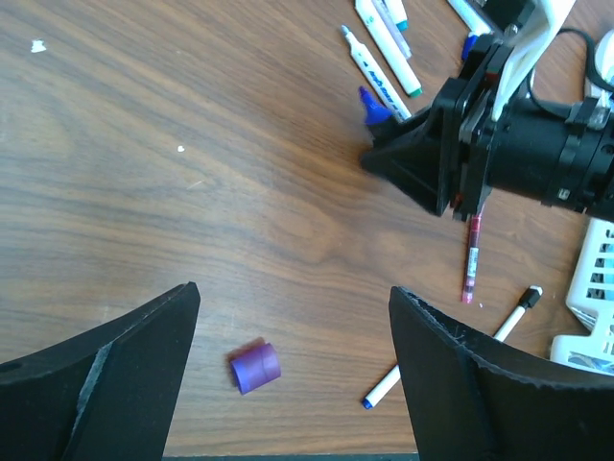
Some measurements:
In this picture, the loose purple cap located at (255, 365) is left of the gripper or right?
It's left for the loose purple cap located at (255, 365).
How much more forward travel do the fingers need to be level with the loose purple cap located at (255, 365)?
25 millimetres in the pointing direction.
